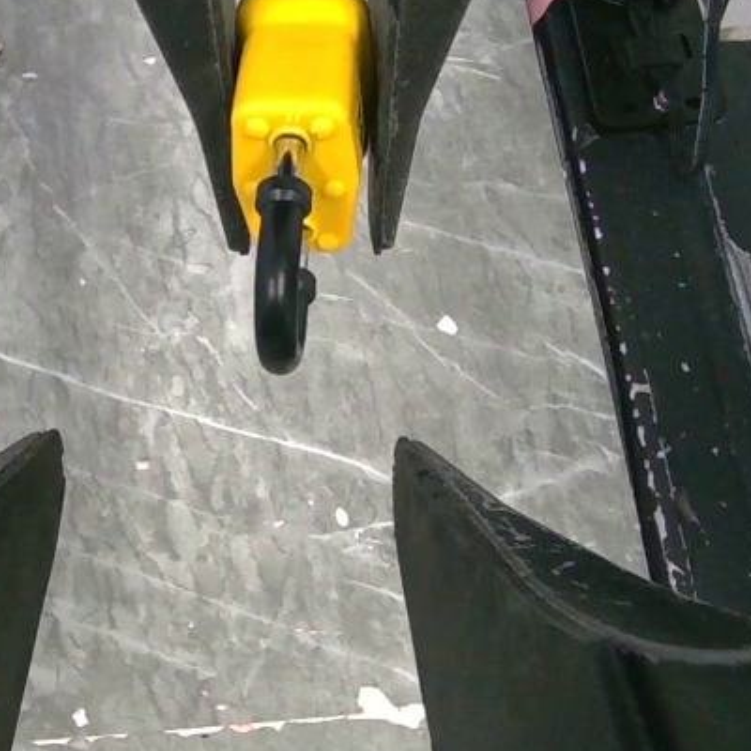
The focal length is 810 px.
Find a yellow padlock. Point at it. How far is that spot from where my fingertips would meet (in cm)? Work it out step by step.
Where the fingertips would meet: at (227, 451), depth ≈ 14.9 cm
Yellow padlock: at (305, 30), depth ≈ 16.0 cm
Forward = object depth - fingertip depth = 16.0 - 14.9 = 1.1 cm
Right of the fingertips ≈ 1.5 cm
Down from the fingertips ≈ -8.2 cm
Distance = √(forward² + right² + down²) = √(1.1² + 1.5² + (-8.2)²) = 8.4 cm
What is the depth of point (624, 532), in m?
0.365
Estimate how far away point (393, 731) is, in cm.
34.3
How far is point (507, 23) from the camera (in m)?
0.449
